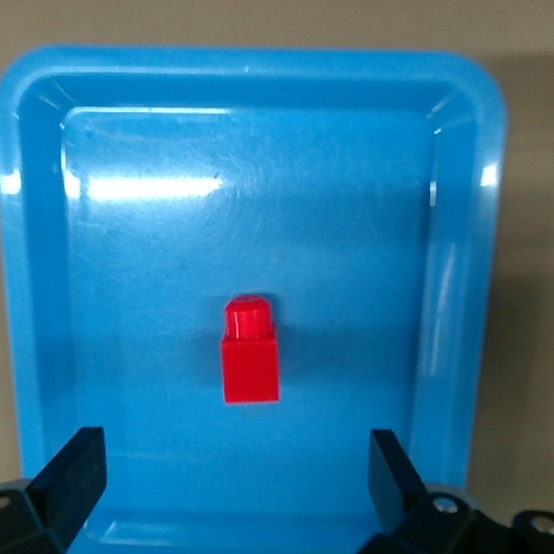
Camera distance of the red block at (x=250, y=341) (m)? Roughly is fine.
0.25 m
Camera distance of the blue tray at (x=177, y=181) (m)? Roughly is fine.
0.26 m
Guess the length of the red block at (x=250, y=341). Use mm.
60 mm
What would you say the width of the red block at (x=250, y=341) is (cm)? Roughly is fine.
3 cm
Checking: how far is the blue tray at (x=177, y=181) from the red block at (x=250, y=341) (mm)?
101 mm
